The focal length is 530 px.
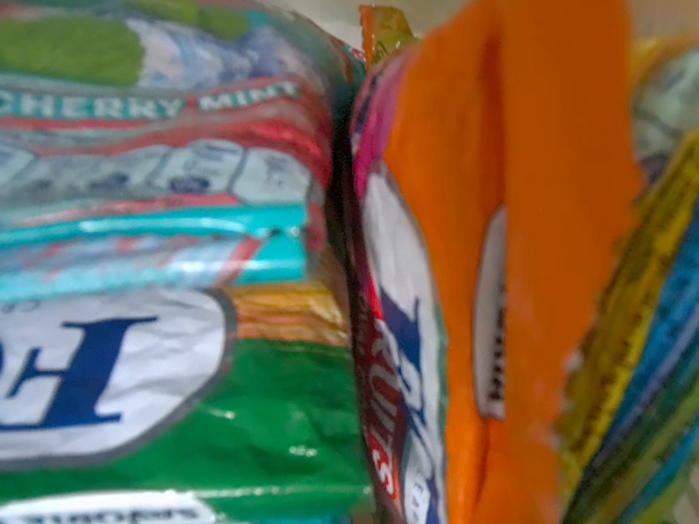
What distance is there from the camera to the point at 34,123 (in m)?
0.09

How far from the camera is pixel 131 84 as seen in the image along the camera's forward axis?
3.66 inches

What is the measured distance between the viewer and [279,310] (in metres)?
0.09

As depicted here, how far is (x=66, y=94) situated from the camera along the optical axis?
0.09 meters

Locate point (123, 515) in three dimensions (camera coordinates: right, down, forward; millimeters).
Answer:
(-31, 34, 83)

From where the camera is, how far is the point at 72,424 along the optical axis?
8.3 centimetres

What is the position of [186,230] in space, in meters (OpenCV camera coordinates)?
(-0.021, -0.003, 0.083)

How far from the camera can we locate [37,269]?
0.08 metres

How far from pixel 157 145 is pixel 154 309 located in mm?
22

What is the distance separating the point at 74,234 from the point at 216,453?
0.03 meters

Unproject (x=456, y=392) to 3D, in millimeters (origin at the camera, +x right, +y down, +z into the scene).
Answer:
(16, 19, 78)

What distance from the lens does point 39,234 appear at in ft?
0.28

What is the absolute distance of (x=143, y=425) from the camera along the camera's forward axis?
82 millimetres

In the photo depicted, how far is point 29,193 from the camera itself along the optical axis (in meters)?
0.09

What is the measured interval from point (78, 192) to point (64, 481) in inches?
1.46

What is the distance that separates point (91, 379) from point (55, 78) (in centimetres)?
4.1
